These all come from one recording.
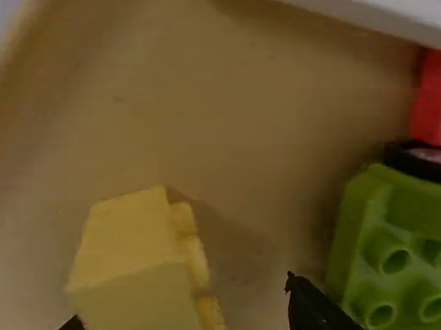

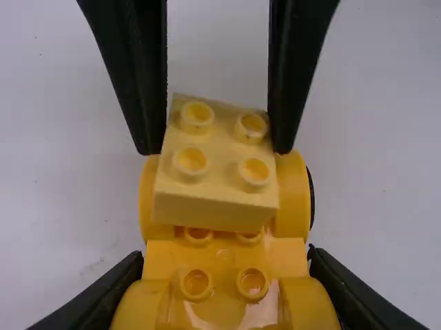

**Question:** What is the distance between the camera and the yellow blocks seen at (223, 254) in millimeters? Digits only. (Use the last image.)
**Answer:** 83

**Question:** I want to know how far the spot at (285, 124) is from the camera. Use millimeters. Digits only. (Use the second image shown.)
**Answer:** 72

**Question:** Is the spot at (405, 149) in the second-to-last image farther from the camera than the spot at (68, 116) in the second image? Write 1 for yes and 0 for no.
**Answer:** 0

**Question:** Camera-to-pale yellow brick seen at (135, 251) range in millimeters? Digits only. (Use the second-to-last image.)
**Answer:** 58

